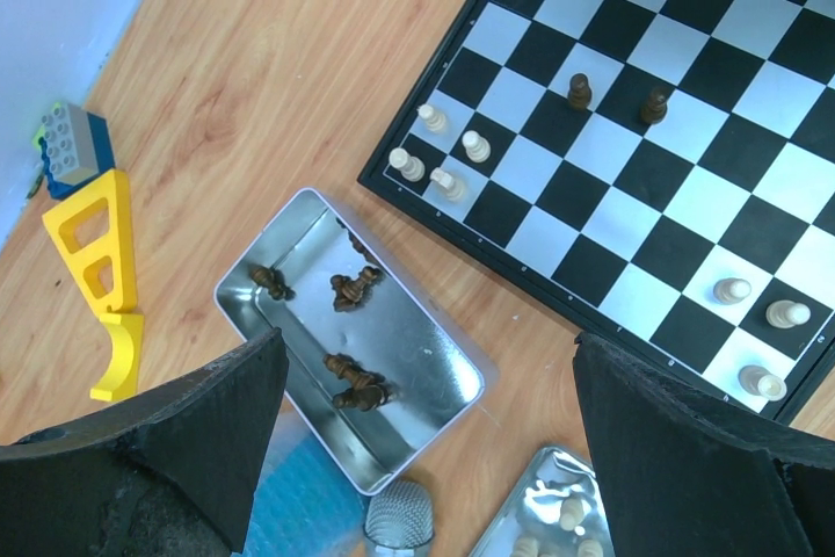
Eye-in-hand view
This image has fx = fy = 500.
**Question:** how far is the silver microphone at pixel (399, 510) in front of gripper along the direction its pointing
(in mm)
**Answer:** ~10 mm.

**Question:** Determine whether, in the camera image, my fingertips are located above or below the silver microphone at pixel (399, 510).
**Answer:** Above.

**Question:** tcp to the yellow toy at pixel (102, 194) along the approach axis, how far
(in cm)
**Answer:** ~26.8 cm.

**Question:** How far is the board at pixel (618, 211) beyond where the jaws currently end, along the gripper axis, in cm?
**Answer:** ~15.4 cm.

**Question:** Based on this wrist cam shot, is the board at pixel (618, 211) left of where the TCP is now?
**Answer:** No.

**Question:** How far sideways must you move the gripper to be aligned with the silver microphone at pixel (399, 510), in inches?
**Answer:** Left by 0.9 in.

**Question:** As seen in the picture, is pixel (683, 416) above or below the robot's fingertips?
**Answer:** Below.

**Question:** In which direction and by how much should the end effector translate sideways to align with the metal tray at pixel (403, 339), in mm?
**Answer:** Left by 23 mm.

